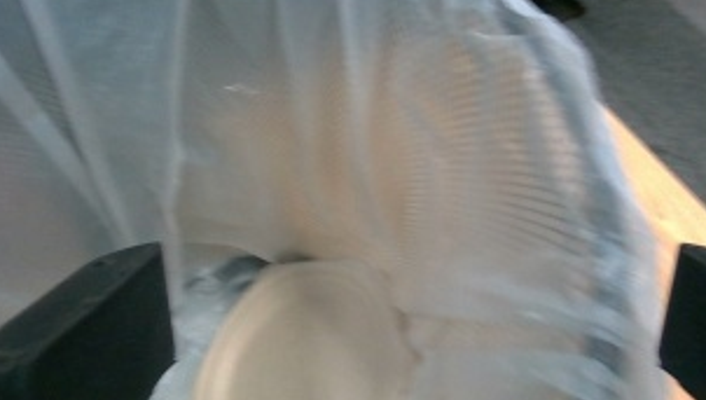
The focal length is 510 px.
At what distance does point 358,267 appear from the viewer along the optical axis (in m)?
0.34

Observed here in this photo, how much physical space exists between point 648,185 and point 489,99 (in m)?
0.37

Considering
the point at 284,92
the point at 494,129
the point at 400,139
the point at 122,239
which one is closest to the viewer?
the point at 494,129

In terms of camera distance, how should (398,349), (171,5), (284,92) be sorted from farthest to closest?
(398,349) > (284,92) > (171,5)

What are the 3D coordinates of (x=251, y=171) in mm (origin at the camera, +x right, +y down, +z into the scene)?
(-55, -15, 282)

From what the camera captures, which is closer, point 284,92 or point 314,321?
point 284,92

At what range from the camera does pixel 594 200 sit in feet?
0.37

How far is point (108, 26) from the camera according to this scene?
194 mm

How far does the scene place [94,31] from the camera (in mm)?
194

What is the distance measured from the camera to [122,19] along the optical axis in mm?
194

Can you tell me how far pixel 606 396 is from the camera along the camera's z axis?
9.8 centimetres

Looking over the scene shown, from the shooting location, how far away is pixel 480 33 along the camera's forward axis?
0.497ft

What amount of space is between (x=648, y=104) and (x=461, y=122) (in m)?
1.38

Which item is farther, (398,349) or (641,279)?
(398,349)

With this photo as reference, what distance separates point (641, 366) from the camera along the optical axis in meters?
0.08

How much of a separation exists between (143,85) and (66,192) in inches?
2.80

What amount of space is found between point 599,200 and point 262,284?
27.6 centimetres

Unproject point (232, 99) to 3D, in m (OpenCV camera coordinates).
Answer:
(-0.056, -0.047, 0.243)

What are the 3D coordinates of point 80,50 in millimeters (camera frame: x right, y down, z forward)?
(-102, -56, 198)

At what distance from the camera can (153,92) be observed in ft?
0.72

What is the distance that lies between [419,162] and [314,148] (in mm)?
67

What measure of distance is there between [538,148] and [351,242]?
7.97 inches

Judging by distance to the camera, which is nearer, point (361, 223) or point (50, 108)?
point (50, 108)
